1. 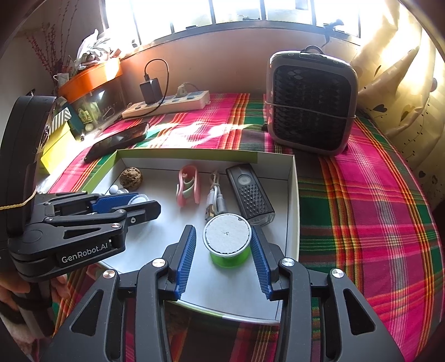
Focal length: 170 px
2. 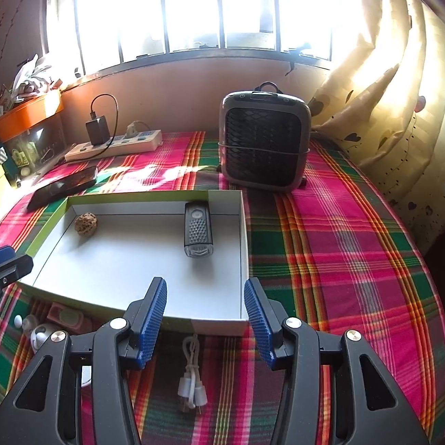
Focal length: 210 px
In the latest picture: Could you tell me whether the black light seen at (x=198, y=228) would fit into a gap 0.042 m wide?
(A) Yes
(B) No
(A) Yes
